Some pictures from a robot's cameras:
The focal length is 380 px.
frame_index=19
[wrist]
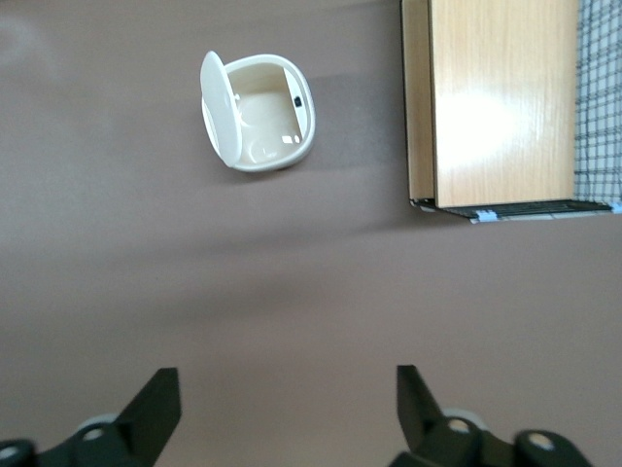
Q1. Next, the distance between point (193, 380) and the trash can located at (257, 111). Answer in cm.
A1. 46.0 centimetres

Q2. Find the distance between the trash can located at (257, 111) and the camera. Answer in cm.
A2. 57.2 centimetres

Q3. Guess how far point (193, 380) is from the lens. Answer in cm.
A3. 64.1 centimetres

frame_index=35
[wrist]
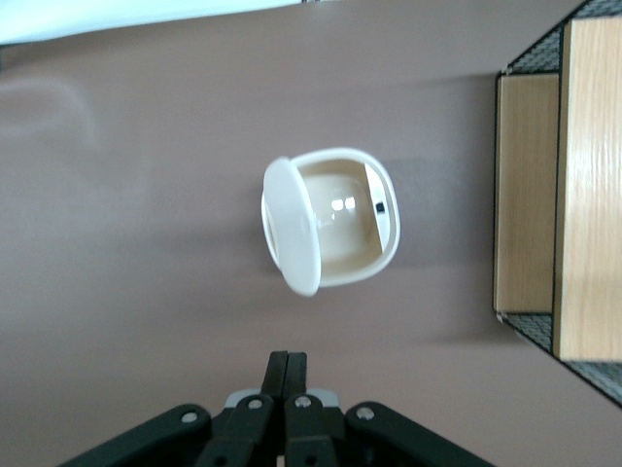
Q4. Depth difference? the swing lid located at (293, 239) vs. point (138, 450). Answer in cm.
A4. 22.6 centimetres

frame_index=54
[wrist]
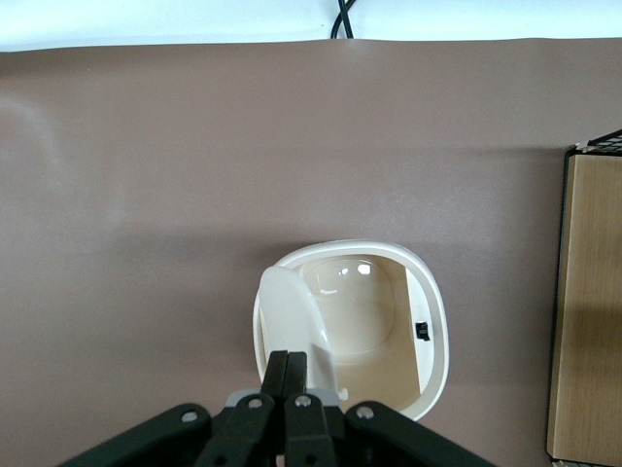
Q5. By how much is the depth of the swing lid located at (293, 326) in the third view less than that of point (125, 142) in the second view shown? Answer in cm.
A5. 31.9 centimetres

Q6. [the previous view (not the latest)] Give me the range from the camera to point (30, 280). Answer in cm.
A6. 55.0 centimetres

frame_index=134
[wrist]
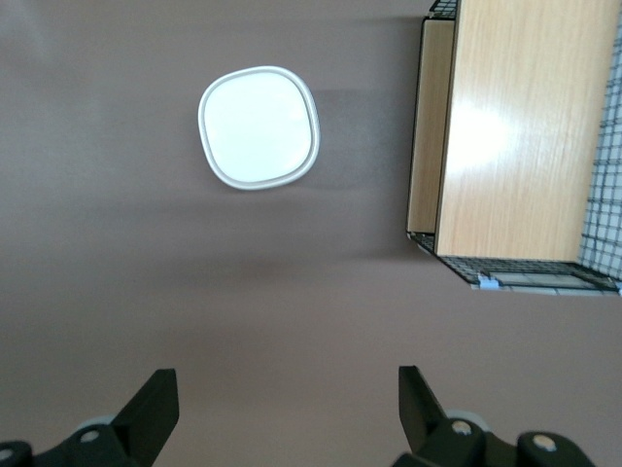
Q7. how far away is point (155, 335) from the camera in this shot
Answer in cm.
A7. 60.3 centimetres

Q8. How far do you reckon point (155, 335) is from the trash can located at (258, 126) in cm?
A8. 39.5 centimetres

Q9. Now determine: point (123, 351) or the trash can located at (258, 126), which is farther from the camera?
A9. point (123, 351)

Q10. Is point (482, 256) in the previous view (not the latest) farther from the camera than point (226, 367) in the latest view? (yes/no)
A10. no

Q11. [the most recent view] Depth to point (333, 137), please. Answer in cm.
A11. 54.3 centimetres

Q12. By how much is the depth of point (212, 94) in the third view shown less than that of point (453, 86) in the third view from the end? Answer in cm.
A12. 6.6 centimetres

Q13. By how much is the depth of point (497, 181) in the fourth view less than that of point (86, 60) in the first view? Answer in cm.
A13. 18.7 centimetres

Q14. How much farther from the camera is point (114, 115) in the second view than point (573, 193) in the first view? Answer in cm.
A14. 9.7 centimetres

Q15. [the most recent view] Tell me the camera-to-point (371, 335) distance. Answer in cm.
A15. 59.1 centimetres

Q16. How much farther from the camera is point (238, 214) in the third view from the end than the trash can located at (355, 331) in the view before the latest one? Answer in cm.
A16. 12.7 centimetres

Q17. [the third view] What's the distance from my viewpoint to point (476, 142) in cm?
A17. 37.8 centimetres

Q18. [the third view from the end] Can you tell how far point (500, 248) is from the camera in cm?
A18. 46.3 centimetres

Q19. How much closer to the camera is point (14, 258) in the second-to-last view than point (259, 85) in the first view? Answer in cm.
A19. 10.7 centimetres

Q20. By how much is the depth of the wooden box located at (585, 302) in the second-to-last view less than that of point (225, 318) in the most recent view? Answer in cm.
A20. 24.3 centimetres

